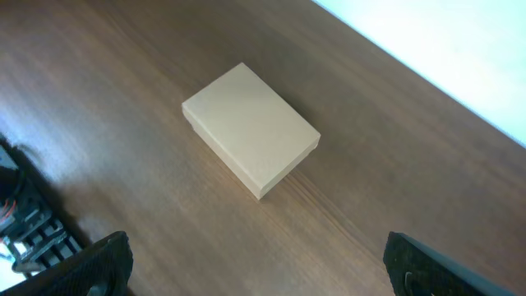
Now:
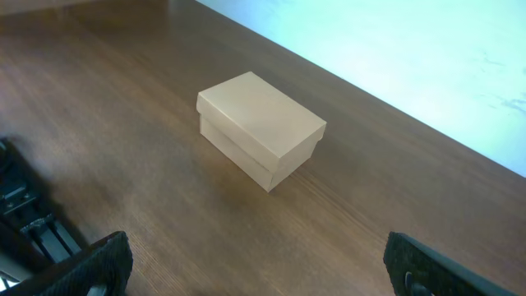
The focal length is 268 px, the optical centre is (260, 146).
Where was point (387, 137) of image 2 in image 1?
[402, 123]
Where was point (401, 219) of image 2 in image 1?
[392, 227]
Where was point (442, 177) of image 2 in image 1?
[454, 174]
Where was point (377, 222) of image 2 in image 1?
[366, 230]
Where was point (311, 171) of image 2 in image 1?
[306, 172]
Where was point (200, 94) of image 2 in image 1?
[183, 105]
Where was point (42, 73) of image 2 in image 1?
[33, 61]
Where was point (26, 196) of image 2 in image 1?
[42, 217]
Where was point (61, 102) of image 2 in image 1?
[57, 98]
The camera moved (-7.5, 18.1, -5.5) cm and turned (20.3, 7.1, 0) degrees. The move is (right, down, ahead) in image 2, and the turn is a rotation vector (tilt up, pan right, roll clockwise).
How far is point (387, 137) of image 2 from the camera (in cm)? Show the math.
Match in image 1: (402, 123)
Lens distortion: small
With the camera's turn undone = (402, 123) rotated by (-20.3, -7.1, 0) degrees = (365, 218)
Shift in y = 218 - 137 = 81 px
Pixels from centre = 218 - 146 = 72 px
Depth = (focal length * move down - pixels from centre * move ahead) / shift = (268 * 18.1 - 72 * (-5.5)) / 81 = (4850.8 - (-396)) / 81 = 5246.8 / 81 = 64.8 cm
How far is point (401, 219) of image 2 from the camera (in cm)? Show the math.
Match in image 1: (392, 227)
Lens distortion: small
With the camera's turn undone = (392, 227) rotated by (-20.3, -7.1, 0) degrees = (373, 340)
Shift in y = 340 - 219 = 121 px
Pixels from centre = 340 - 146 = 194 px
Depth = (focal length * move down - pixels from centre * move ahead) / shift = (268 * 18.1 - 194 * (-5.5)) / 121 = (4850.8 - (-1067)) / 121 = 5917.8 / 121 = 48.9 cm
